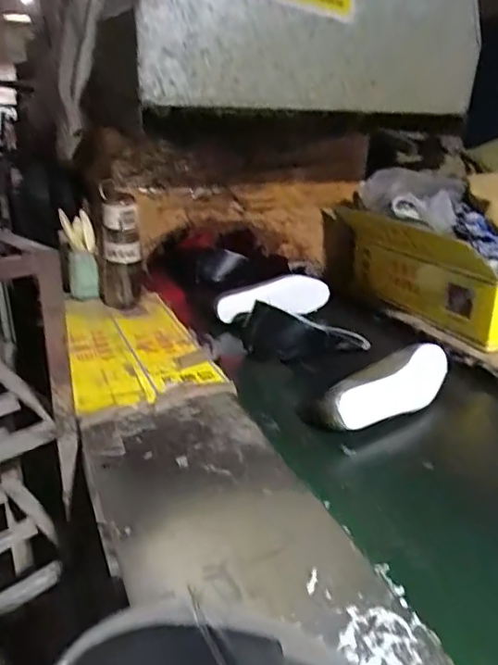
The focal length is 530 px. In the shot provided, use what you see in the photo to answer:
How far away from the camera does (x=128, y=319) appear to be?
1030 millimetres

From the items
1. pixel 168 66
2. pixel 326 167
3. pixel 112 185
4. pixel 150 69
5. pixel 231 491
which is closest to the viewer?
pixel 231 491

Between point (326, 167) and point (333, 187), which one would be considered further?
point (326, 167)

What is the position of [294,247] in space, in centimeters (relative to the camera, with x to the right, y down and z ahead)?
(10.7, -19.8, 123.5)

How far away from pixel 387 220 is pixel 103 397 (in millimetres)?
622

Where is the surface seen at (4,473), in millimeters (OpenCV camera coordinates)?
(-404, 233, 872)

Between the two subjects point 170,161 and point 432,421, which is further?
point 170,161

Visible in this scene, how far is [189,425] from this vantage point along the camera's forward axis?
704 mm

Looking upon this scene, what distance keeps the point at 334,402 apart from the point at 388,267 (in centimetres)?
59.5

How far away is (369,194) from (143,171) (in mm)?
471

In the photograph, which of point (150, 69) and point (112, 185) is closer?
point (150, 69)

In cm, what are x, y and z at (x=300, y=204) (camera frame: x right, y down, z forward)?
(11.6, -28.9, 119.2)

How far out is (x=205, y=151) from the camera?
109.2 centimetres

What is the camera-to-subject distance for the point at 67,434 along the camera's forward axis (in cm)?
65.3

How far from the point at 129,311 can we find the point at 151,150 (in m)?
0.319

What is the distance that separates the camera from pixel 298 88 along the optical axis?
2.716 feet

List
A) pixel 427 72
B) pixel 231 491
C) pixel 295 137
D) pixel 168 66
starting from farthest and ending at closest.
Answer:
pixel 295 137 > pixel 427 72 > pixel 168 66 > pixel 231 491

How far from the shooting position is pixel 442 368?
2.734ft

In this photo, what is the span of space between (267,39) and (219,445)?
58.7cm

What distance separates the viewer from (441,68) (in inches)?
36.39

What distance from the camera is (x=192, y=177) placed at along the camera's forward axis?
1.159 metres

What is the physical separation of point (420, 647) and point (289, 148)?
1.041 metres

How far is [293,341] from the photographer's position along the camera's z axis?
0.932 metres
